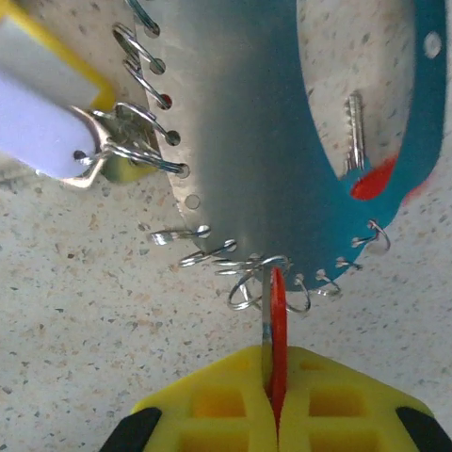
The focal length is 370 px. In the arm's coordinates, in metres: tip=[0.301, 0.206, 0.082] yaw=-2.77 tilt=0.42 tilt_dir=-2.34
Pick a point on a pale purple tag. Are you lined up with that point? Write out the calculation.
Pale purple tag: at (25, 123)
Going straight down, the gripper lands at: (214, 269)
Offset right in the image ≈ -0.056 m
Offset up in the image ≈ 0.059 m
Image right, in the arm's axes = (cos(yaw), sin(yaw)) = (cos(-2.77), sin(-2.77)) = (-0.932, -0.363)
Image up, in the arm's axes = (-sin(yaw), cos(yaw)) = (0.363, -0.932)
Move = offset right * image right + offset up * image up = -0.056 * (-0.932, -0.363) + 0.059 * (0.363, -0.932) = (0.074, -0.035) m
New position = tip + move = (0.301, 0.206) + (0.074, -0.035) = (0.375, 0.171) m
Length of the move = sqrt(0.074^2 + (-0.035)^2) = 0.082 m
Lined up (within 0.02 m)? 0.082 >= 0.02, so no
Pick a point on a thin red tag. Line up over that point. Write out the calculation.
Thin red tag: at (275, 351)
Going straight down, the gripper lands at: (214, 269)
Offset right in the image ≈ -0.006 m, ignoring height (the point only appears right of the landing spot because of the viewpoint)
Offset up in the image ≈ 0.016 m, ignoring height (the point only appears below the landing spot because of the viewpoint)
Image right, in the arm's axes = (cos(yaw), sin(yaw)) = (cos(-2.77), sin(-2.77)) = (-0.932, -0.363)
Image up, in the arm's axes = (-sin(yaw), cos(yaw)) = (0.363, -0.932)
Move = offset right * image right + offset up * image up = -0.006 * (-0.932, -0.363) + 0.016 * (0.363, -0.932) = (0.011, -0.013) m
New position = tip + move = (0.301, 0.206) + (0.011, -0.013) = (0.312, 0.193) m
Length of the move = sqrt(0.011^2 + (-0.013)^2) = 0.017 m
Already lined up (within 0.02 m)? 0.017 < 0.02, so yes
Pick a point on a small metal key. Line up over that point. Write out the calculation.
Small metal key: at (355, 132)
Going straight down, the gripper lands at: (214, 269)
Offset right in the image ≈ 0.065 m
Offset up in the image ≈ 0.054 m
Image right, in the arm's axes = (cos(yaw), sin(yaw)) = (cos(-2.77), sin(-2.77)) = (-0.932, -0.363)
Image up, in the arm's axes = (-sin(yaw), cos(yaw)) = (0.363, -0.932)
Move = offset right * image right + offset up * image up = 0.065 * (-0.932, -0.363) + 0.054 * (0.363, -0.932) = (-0.041, -0.074) m
New position = tip + move = (0.301, 0.206) + (-0.041, -0.074) = (0.260, 0.132) m
Length of the move = sqrt((-0.041)^2 + (-0.074)^2) = 0.085 m
Already lined up (within 0.02 m)? 0.085 >= 0.02, so no
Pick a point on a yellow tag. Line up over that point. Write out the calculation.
Yellow tag: at (35, 52)
Going straight down, the gripper lands at: (214, 269)
Offset right in the image ≈ -0.052 m
Offset up in the image ≈ 0.080 m
Image right, in the arm's axes = (cos(yaw), sin(yaw)) = (cos(-2.77), sin(-2.77)) = (-0.932, -0.363)
Image up, in the arm's axes = (-sin(yaw), cos(yaw)) = (0.363, -0.932)
Move = offset right * image right + offset up * image up = -0.052 * (-0.932, -0.363) + 0.080 * (0.363, -0.932) = (0.078, -0.056) m
New position = tip + move = (0.301, 0.206) + (0.078, -0.056) = (0.379, 0.150) m
Length of the move = sqrt(0.078^2 + (-0.056)^2) = 0.096 m
Already lined up (within 0.02 m)? 0.096 >= 0.02, so no
